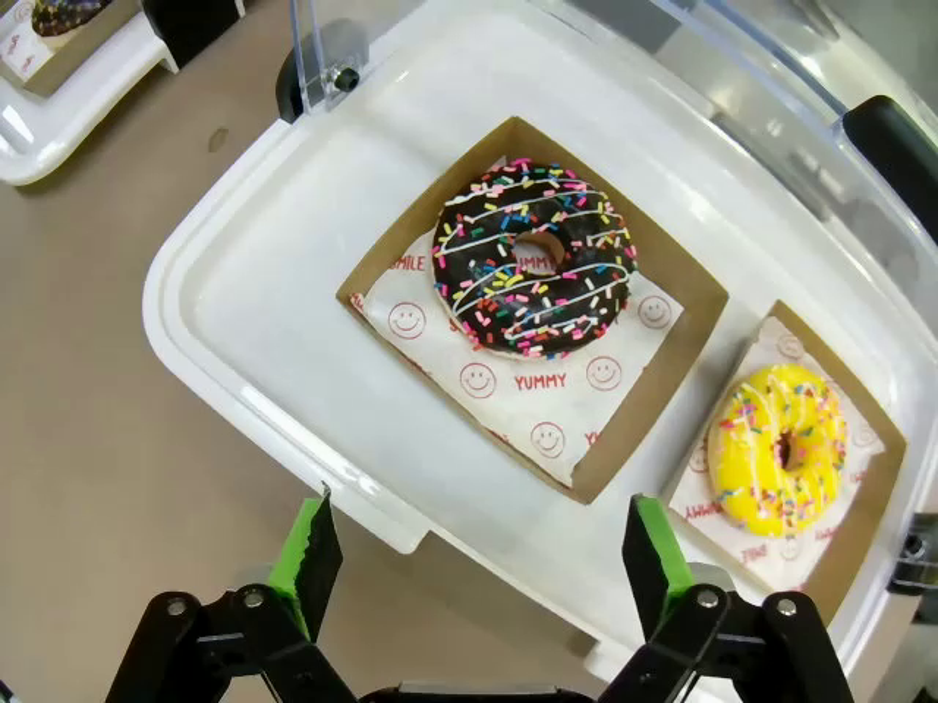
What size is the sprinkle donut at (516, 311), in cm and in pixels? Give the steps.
Actual size ≈ 8.8 cm
Edges: (488, 173), (578, 348)
Size in pixels = sqrt((578 - 488)^2 + (348 - 173)^2) = 197 px
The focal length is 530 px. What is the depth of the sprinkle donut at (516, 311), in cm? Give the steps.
Distance = focal length * actual size / size in pixels = 530 * 8.8 / 197 = 23.7 cm
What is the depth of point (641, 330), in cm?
26.2
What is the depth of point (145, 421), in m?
0.230
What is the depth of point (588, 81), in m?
0.287
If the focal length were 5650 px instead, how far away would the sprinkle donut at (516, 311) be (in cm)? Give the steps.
Distance = focal length * actual size / size in pixels = 5650 * 8.8 / 197 = 252.4 cm
